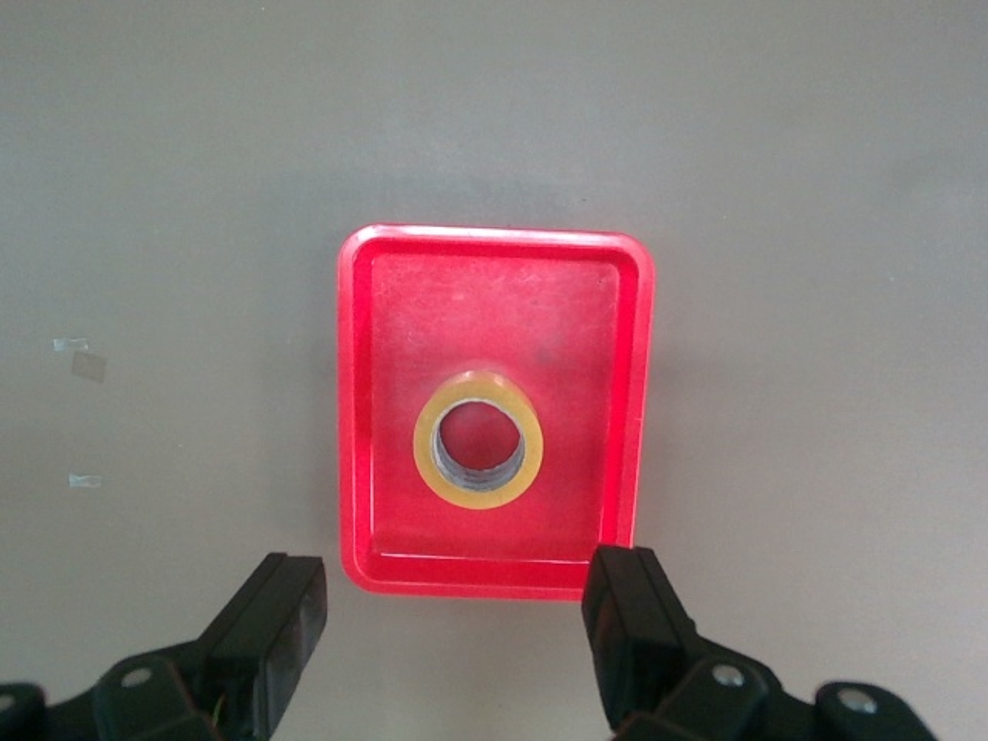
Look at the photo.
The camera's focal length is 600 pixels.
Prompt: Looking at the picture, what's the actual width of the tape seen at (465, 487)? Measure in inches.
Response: 4.2 inches

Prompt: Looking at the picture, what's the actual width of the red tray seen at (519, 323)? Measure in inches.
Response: 10.3 inches

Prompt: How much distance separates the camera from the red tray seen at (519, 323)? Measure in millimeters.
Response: 533 millimeters

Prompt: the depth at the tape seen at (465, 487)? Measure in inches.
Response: 20.3 inches

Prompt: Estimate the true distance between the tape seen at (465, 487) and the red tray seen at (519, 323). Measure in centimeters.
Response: 15.1 centimeters

